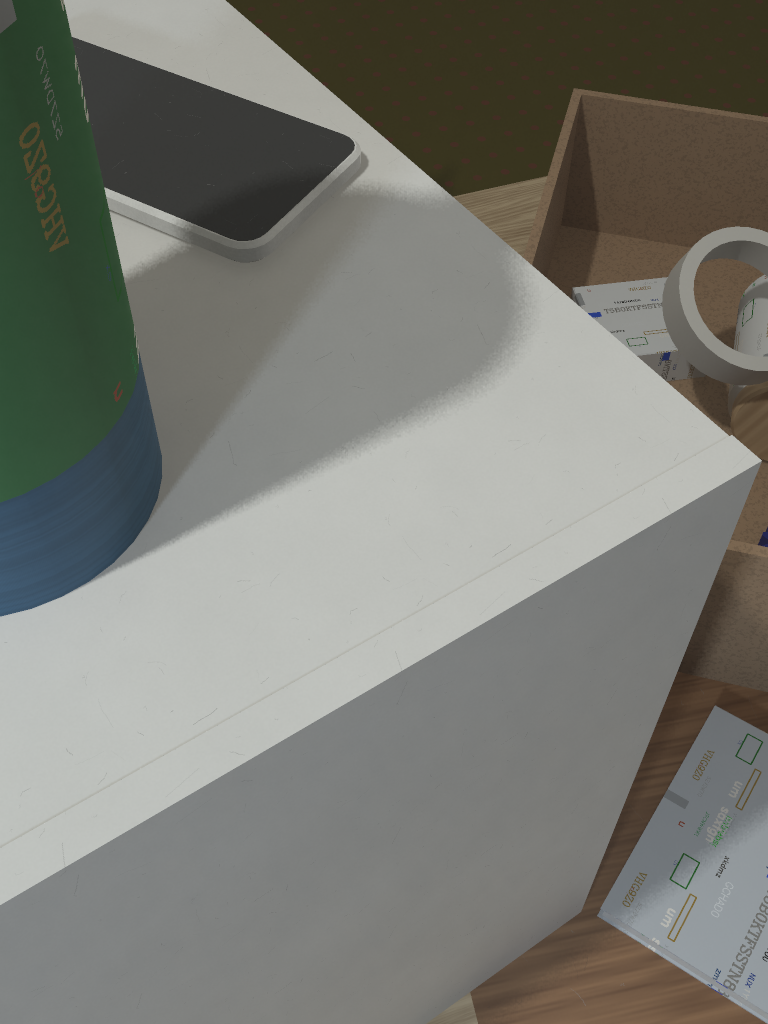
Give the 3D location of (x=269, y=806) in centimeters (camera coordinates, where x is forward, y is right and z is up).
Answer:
(27.9, -2.8, -7.2)

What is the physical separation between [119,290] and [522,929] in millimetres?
390

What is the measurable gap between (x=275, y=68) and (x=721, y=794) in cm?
42.7

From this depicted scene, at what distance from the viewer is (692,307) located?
68.3 centimetres

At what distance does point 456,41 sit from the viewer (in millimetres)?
2291

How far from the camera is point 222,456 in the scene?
313 mm

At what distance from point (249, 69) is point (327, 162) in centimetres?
7.9

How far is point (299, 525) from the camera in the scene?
0.298m

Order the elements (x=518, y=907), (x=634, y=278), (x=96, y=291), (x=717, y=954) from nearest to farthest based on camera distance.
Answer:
(x=96, y=291) < (x=518, y=907) < (x=717, y=954) < (x=634, y=278)

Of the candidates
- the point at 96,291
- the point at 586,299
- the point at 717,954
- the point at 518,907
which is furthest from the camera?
the point at 586,299

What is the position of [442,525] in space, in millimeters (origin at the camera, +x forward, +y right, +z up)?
(299, 15, -4)

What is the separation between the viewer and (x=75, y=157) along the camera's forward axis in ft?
0.724

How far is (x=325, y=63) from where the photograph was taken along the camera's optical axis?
2.236 m

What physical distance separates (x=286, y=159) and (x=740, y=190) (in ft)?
1.902

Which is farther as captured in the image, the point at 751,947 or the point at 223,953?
the point at 751,947

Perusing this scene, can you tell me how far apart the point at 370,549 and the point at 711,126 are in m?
0.657

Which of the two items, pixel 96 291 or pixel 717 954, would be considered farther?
pixel 717 954

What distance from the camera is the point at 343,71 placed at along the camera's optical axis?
2.219m

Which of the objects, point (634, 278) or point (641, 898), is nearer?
point (641, 898)

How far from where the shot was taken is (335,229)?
0.375m

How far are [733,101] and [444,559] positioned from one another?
2.130 metres

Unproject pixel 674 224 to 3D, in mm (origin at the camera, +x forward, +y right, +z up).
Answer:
(902, 228, 226)

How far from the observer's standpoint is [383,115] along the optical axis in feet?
6.975
